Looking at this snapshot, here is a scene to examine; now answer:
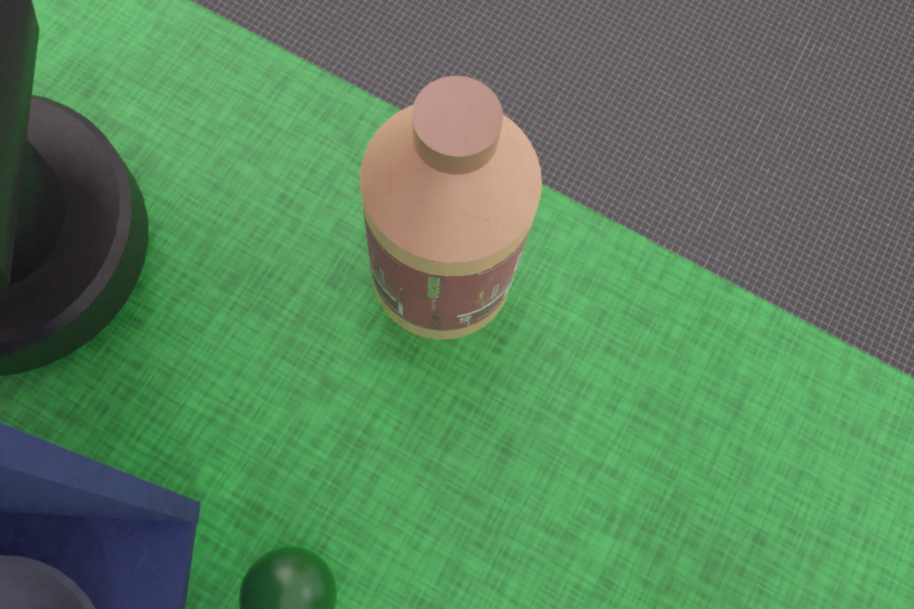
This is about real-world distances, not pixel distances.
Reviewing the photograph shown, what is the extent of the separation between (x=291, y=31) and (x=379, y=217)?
0.944 m

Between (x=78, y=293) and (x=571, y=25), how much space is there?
968 mm

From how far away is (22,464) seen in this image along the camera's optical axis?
207mm

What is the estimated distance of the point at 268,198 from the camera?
0.430m

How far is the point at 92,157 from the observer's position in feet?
1.291

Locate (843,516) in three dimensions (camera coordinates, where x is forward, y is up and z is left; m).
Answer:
(0.395, -0.097, -0.178)

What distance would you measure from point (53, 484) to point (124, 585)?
0.481 ft

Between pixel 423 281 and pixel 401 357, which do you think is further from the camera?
pixel 401 357

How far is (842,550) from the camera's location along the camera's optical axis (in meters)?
0.390

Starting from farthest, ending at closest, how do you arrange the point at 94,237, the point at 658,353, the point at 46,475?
1. the point at 658,353
2. the point at 94,237
3. the point at 46,475

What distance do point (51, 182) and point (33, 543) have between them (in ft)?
0.510

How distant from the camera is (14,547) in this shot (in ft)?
1.193

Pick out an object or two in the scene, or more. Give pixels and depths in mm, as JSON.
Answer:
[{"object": "bottle", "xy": [447, 208], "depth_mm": 301}]

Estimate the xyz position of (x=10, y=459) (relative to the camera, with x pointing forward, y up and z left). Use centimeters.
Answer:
(20.1, -3.6, 10.5)

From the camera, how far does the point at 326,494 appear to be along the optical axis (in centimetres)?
38.6

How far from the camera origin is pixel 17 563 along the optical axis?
34.0cm

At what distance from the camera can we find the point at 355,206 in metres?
0.431
